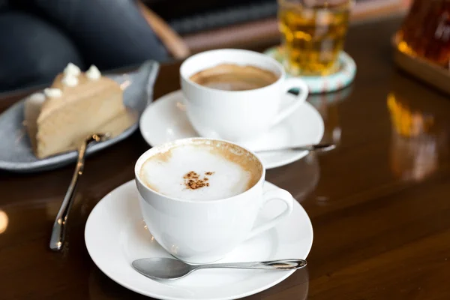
- closer one? the metal teaspoon at (185, 269) / the slice of cake at (71, 110)
- That would be the metal teaspoon.
- Report the longest visible dimension of the round coaster at (323, 80). [mm]
- Maybe 91mm.
- I want to know how far the round coaster at (323, 80) is from the camera. [mm]
- About 810mm.
- Would the slice of cake at (71, 110) go between two walls 130mm apart?
- Yes
- please estimate depth for the white saucer at (280, 135)
[mm]
- Looks like 716mm.
- Which is of larger size, the white saucer at (280, 135) or the metal teaspoon at (185, 269)?
- The white saucer is bigger.
- How much is the width of the white coffee cup at (208, 216)? [mm]
- Roughly 96mm.
